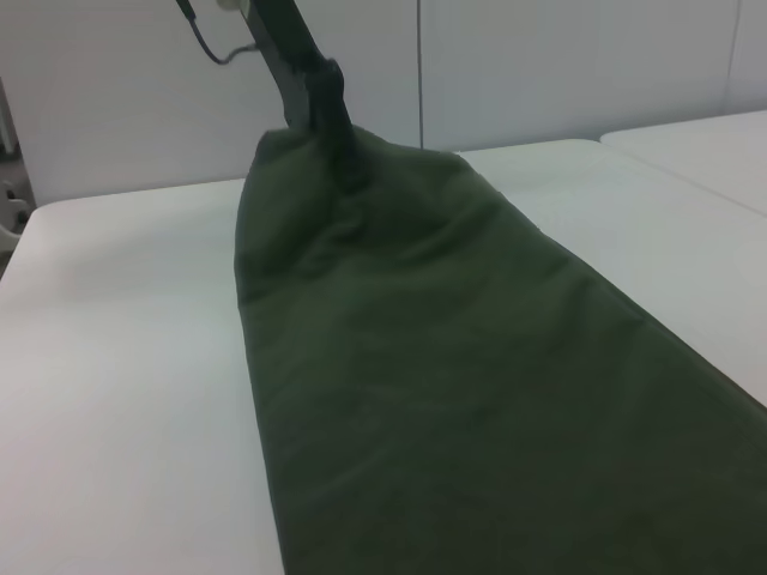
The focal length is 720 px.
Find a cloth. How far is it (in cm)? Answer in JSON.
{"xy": [472, 410], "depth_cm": 36.6}
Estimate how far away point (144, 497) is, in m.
0.340
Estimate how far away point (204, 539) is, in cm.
31.4
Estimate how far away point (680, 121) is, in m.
0.902
